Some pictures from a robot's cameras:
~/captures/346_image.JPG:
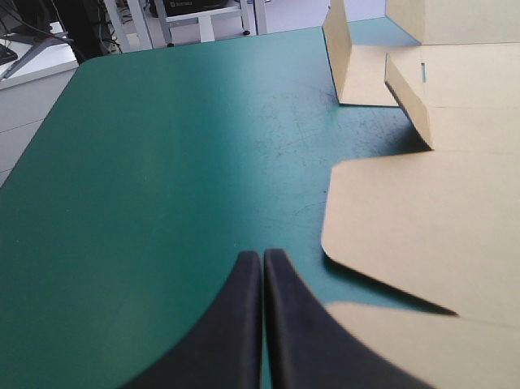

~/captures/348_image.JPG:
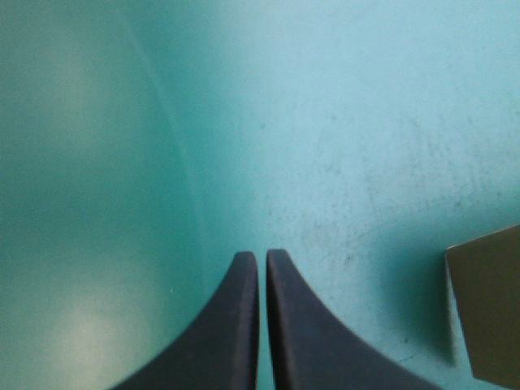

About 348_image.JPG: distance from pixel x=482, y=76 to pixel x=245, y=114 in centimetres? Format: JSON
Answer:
{"value_cm": 23.6}
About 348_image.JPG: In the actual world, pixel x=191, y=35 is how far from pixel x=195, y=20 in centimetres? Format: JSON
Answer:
{"value_cm": 1.7}
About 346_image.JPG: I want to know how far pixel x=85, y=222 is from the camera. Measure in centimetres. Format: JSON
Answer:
{"value_cm": 37.8}
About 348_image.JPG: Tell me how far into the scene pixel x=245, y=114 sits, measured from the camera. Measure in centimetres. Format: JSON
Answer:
{"value_cm": 37.7}
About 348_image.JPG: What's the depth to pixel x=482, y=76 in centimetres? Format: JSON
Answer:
{"value_cm": 39.8}
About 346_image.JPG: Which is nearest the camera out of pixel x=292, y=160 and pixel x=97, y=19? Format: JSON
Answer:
{"value": "pixel x=292, y=160"}
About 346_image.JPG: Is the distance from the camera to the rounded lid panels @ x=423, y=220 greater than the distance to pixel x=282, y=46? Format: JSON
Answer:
{"value": false}
